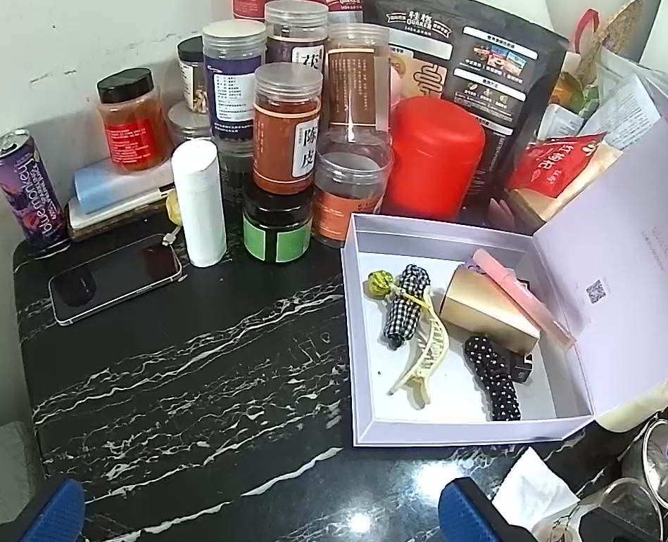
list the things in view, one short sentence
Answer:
Phone, drink can, several jars, white cylinder, red container, black pouch, red packet, open box with hair accessories, and a crumpled white tissue.
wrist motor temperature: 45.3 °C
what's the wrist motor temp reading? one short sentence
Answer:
The wrist motor temperature reads 45.3 °C.
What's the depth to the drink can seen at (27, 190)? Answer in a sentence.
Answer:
It's about 378 mm away.
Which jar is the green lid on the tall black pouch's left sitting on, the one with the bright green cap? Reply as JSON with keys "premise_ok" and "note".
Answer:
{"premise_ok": false, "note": "No jar there has a bright green cap; the green is the label on a dark jar at the bottom of a stack."}
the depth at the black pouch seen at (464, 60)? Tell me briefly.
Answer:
About 449 mm.
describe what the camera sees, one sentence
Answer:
A black marble-patterned tabletop with jars, a can, a phone and a white cylindrical container toward the back and left, plus an open box of hair accessories and other small items on the right.
